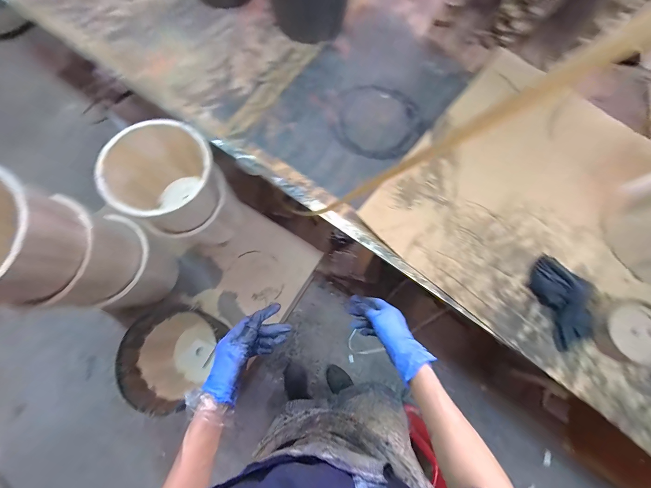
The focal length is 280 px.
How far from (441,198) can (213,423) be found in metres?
0.544

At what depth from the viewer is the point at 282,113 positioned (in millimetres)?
624

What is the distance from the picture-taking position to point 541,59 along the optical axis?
2.215 ft

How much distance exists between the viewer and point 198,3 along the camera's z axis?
0.715 m

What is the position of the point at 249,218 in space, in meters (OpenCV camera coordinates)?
(-0.238, -0.080, 0.885)

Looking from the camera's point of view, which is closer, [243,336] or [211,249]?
[243,336]

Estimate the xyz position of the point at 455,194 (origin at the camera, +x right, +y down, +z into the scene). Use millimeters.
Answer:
(266, -101, 581)

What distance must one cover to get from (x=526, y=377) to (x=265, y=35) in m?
1.534

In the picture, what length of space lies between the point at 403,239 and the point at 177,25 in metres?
0.756

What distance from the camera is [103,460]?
3.487 ft

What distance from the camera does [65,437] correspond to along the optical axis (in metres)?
1.065

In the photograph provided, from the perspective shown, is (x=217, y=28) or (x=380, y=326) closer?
(x=380, y=326)

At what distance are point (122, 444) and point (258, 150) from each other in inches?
49.24

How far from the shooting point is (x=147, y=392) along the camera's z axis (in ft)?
2.094

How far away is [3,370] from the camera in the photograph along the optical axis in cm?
110.6

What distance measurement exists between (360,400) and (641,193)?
0.690m

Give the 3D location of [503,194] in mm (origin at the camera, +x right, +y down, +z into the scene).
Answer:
(361, -100, 579)

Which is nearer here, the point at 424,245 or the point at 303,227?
the point at 424,245

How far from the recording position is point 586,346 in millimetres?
505

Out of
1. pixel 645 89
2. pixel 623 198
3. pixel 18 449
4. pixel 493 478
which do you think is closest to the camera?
pixel 493 478

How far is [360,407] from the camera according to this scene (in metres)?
0.645

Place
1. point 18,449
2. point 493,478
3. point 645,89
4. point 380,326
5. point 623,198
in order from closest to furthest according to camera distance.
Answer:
point 493,478, point 380,326, point 623,198, point 645,89, point 18,449

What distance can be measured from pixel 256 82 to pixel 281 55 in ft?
0.309
